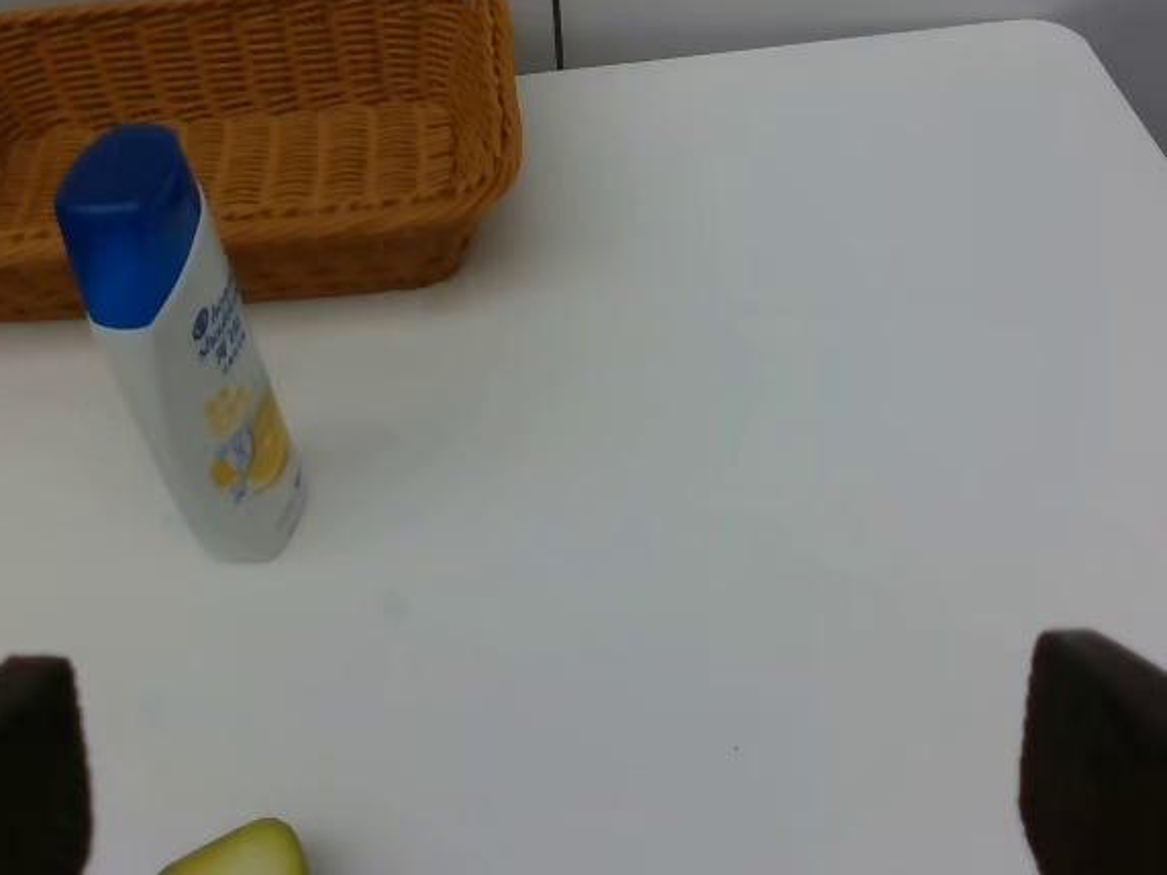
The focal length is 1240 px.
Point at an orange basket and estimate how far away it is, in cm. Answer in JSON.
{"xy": [209, 123], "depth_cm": 68.7}
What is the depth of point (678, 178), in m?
0.626
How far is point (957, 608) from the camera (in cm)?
43.8
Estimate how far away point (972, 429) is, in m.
0.494
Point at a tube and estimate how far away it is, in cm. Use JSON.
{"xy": [188, 368], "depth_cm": 39.2}
